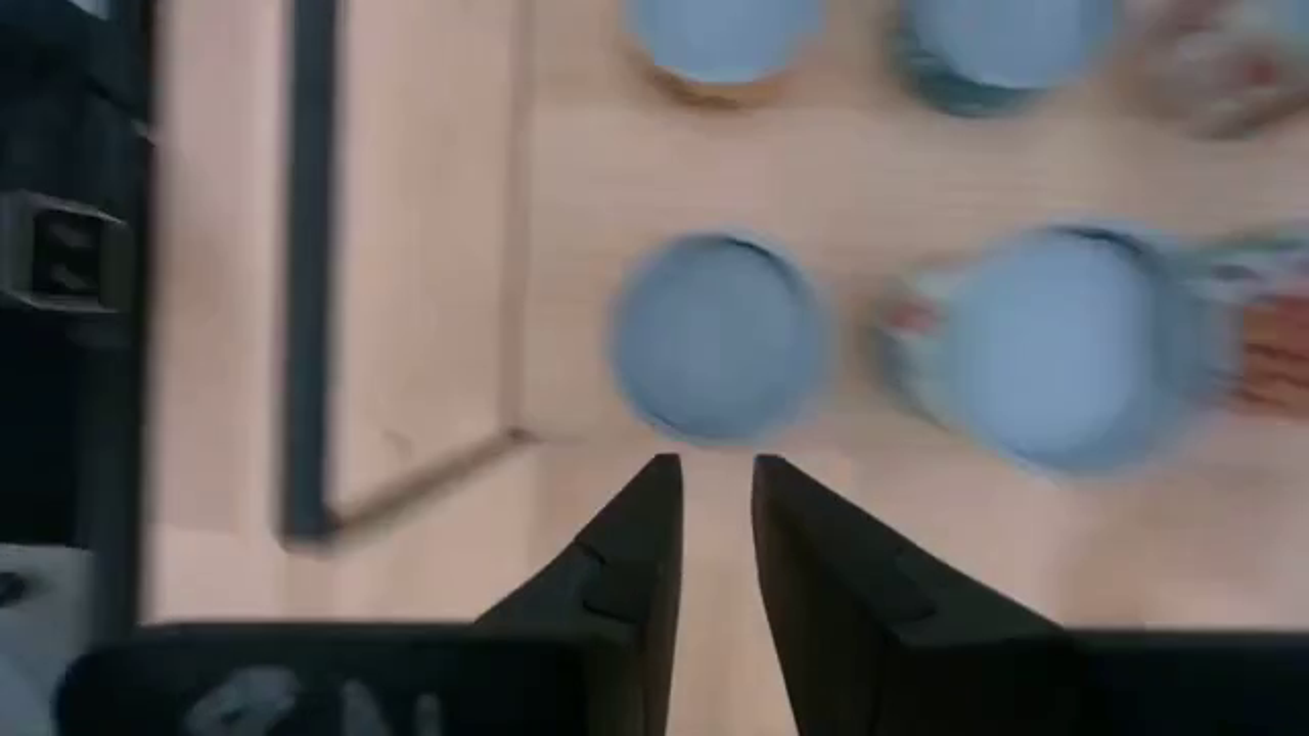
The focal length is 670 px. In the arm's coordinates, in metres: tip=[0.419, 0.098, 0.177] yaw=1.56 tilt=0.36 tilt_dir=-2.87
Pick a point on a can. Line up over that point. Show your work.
Can: pixel (1044, 338)
Where the gripper would land: (721, 430)
Offset right in the image ≈ 0.080 m
Offset up in the image ≈ 0.027 m
Image right, in the arm's axes = (cos(yaw), sin(yaw)) = (cos(1.56), sin(1.56)) = (0.011, 1.000)
Image up, in the arm's axes = (-sin(yaw), cos(yaw)) = (-1.000, 0.011)
Move = offset right · image right + offset up · image up = 0.080 · (0.011, 1.000) + 0.027 · (-1.000, 0.011) = (-0.026, 0.080) m
Goal = tip + move = (0.419, 0.098) + (-0.026, 0.080) = (0.393, 0.178) m
Length of the move = √((-0.026)² + 0.080²) = 0.084 m
Lined up already (within 0.02 m)? 0.084 ≥ 0.02, so no
